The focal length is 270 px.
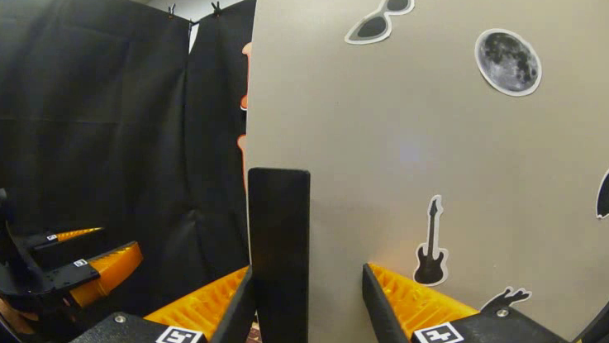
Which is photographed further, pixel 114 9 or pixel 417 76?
pixel 114 9

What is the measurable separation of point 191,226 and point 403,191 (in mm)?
830

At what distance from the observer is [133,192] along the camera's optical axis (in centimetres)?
89.1

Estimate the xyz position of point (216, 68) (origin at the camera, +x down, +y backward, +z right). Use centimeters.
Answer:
(-40.5, -83.2, -31.4)

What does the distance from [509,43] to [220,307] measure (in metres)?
0.229

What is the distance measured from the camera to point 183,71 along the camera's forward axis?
0.885m

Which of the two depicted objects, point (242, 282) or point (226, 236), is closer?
point (242, 282)

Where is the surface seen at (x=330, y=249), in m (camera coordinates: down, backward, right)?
(0.053, -0.154, 0.016)

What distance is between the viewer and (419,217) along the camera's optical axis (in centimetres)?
13.8

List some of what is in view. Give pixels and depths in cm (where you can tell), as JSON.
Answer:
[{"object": "cabinet door", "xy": [440, 174], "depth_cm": 13.4}, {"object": "black handle", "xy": [278, 261], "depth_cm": 13.1}, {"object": "guitar", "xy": [431, 242], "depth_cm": 13.6}, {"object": "moon", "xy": [507, 61]}]

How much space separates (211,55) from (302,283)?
95.7 centimetres

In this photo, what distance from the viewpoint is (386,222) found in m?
0.144

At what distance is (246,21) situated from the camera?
0.818 meters

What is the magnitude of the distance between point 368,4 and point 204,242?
2.825 ft

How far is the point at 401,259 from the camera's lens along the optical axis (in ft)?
0.467

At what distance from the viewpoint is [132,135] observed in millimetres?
879

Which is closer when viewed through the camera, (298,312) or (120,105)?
(298,312)

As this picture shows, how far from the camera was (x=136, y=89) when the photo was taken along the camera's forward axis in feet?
2.879
